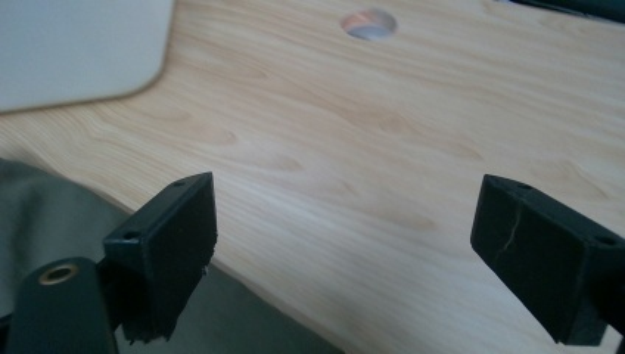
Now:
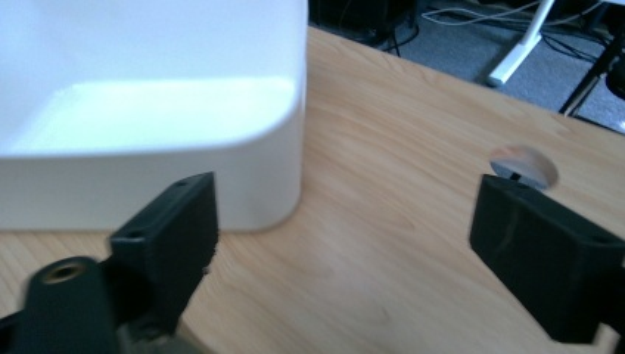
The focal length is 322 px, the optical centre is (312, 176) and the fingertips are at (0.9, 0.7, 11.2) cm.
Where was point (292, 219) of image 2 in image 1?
[157, 84]
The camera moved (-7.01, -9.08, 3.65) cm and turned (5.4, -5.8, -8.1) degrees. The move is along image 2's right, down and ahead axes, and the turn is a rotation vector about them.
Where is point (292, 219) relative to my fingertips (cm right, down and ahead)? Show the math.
Same point in image 1: (157, 84)
Lens distortion: small
With the camera's turn undone = (157, 84) rotated by (-5.4, 5.8, 8.1) degrees = (210, 102)
Parallax in y = 102 − 219 = -117 px
Pixels from centre = 102 − 176 = -74 px
Depth = (focal length × move down − pixels from centre × move ahead) ÷ parallax = (322 × (-9.08) − (-74) × 3.65) ÷ (-117) = (-2923.76 − (-270.1)) ÷ (-117) = -2653.66 ÷ (-117) = 22.7 cm
Right of the camera = (x − centre x) × depth ÷ focal length = (292 − 312) × 22.7 ÷ 322 = -1.4 cm
Down from the camera = (y − centre y) × depth ÷ focal length = (219 − 176) × 22.7 ÷ 322 = 3.0 cm
Offset = (right, down, depth) − fingertips = (-1.4, 3.0, 22.7) − (0.9, 0.7, 11.2) = (-2.3, 2.3, 11.5) cm
Would the fingertips close on that exact spot? no
